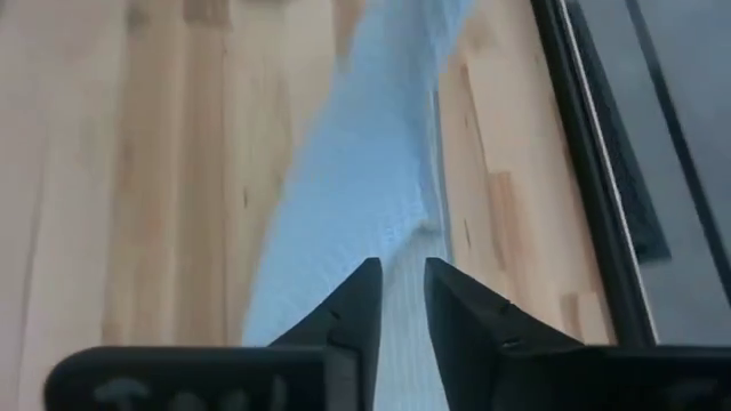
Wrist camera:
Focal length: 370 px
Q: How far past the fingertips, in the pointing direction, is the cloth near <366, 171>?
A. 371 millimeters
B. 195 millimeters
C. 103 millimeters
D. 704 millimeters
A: B.
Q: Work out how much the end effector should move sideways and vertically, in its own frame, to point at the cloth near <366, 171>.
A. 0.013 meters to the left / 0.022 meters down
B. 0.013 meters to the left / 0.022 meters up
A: A.
